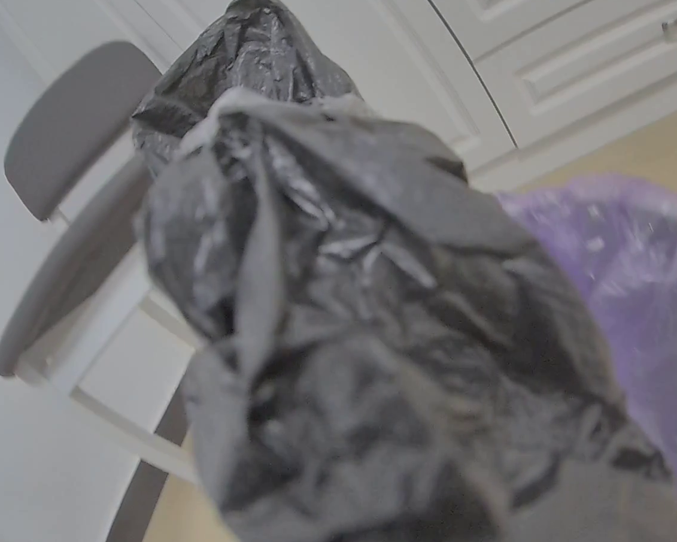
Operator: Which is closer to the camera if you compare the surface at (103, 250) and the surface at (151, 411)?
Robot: The surface at (103, 250).
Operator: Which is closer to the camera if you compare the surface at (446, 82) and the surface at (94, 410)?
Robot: The surface at (94, 410).
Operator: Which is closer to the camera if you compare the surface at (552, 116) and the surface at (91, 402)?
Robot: The surface at (91, 402).
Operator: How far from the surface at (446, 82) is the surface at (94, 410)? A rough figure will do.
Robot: Approx. 683 mm.
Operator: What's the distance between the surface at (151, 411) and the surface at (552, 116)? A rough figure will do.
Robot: Approx. 1176 mm.
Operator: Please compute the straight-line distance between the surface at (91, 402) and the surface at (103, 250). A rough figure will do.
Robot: Approx. 190 mm.
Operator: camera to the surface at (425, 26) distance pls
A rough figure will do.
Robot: Approx. 399 mm.
